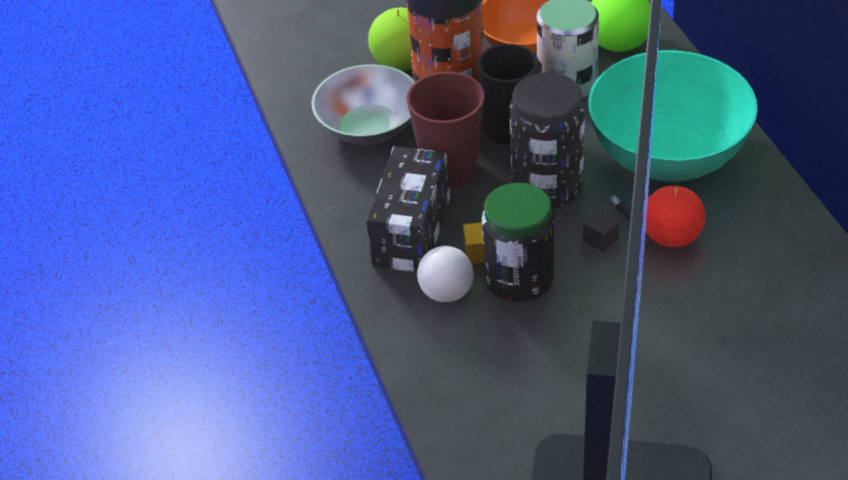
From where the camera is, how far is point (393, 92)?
1774 mm

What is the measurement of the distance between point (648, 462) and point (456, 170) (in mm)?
435

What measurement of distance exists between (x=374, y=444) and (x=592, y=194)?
78.4 centimetres

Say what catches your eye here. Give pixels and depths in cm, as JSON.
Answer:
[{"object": "jar", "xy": [548, 135], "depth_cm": 155.7}, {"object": "ball", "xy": [445, 274], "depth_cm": 151.5}]

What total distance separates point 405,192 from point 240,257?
106.5cm

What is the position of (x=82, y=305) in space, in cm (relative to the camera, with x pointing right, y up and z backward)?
(-60.0, -11.5, -253.3)

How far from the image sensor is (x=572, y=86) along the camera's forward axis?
1574 millimetres

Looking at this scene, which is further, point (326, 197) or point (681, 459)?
point (326, 197)

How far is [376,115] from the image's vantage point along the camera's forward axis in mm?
1769

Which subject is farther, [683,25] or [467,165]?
[683,25]

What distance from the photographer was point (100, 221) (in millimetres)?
2676

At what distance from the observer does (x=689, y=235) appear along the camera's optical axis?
155.8 cm

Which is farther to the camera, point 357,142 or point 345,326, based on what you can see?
point 345,326

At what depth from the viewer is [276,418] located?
2.336m

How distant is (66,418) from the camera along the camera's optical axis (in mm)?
2362

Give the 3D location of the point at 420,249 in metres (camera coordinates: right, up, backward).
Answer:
(-0.004, -0.010, -1.561)

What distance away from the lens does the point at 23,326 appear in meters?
2.508

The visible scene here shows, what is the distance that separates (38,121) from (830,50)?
1628 millimetres
